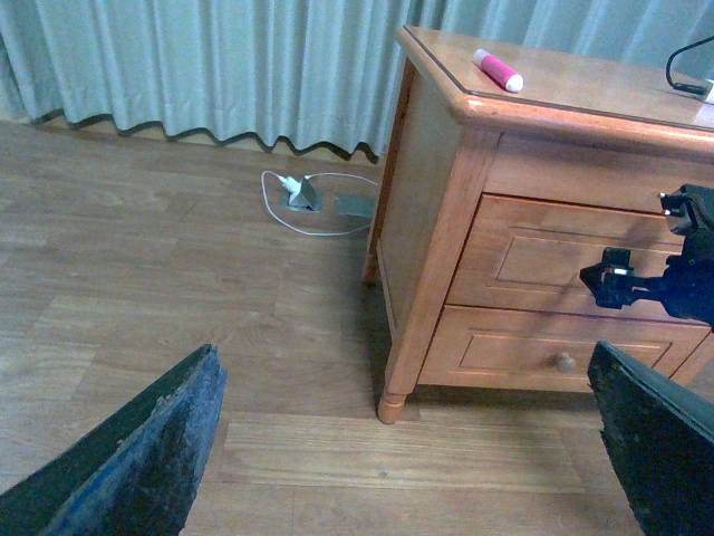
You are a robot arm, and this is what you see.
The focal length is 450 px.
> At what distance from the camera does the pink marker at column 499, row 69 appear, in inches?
~16.8 inches
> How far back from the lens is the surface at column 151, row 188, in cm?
~120.3 centimetres
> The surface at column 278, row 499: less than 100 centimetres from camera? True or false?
true
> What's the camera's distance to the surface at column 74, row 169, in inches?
~48.2 inches
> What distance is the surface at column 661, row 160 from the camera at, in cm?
~43.3 centimetres
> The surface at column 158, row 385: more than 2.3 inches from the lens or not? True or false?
true
